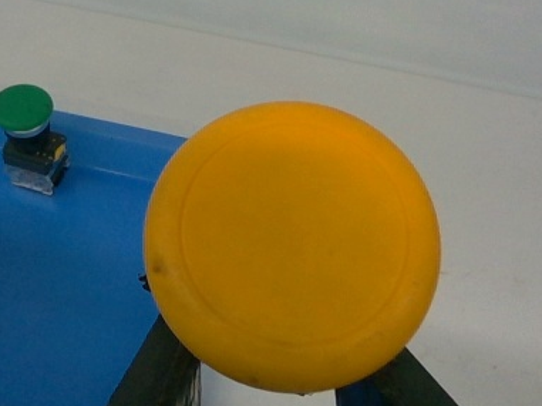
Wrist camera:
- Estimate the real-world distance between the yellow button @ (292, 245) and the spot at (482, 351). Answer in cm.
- 34.4 centimetres
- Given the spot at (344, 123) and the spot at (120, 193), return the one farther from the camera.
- the spot at (120, 193)
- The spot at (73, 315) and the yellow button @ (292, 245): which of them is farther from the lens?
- the spot at (73, 315)
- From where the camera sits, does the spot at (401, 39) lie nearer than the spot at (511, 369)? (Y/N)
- N
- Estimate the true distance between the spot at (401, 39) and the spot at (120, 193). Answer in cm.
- 30.3 centimetres
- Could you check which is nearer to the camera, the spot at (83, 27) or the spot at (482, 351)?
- the spot at (482, 351)
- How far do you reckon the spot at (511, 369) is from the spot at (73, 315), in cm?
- 27.2 centimetres
